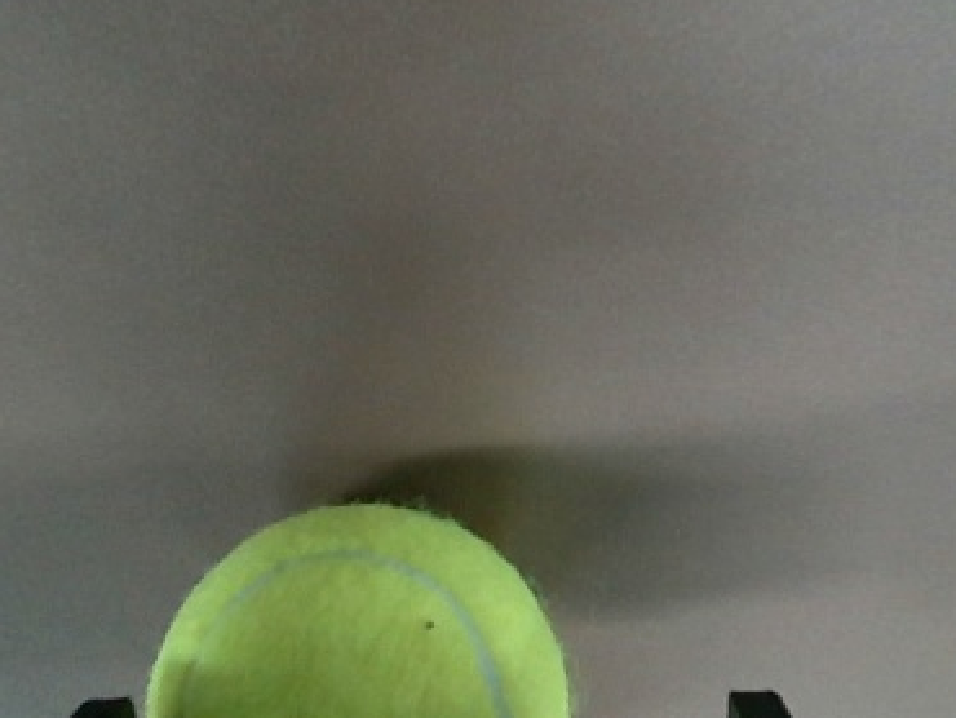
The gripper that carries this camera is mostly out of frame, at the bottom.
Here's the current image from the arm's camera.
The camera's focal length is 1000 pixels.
**Question:** Robot, how far up or down in your own frame do you need to shift to line up with the fuzzy yellow-green tennis ball? Use a full sentence.
**Answer:** The up/down offset of the fuzzy yellow-green tennis ball from the tool axis, in the end effector's frame, is 0.015 m up.

**Question:** How far sideways must you move the gripper to be aligned with the fuzzy yellow-green tennis ball? Use a full sentence.
**Answer:** To line the gripper up with the fuzzy yellow-green tennis ball, it needs to move 0.009 m left.

